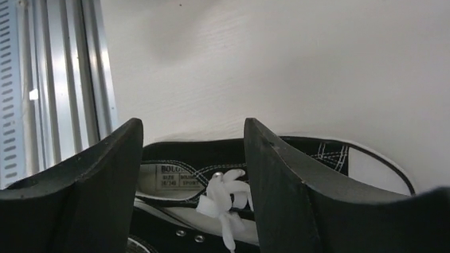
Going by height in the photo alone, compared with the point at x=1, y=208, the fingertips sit higher.
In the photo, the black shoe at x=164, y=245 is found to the left of the gripper.
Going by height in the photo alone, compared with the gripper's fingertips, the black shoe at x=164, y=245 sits lower.
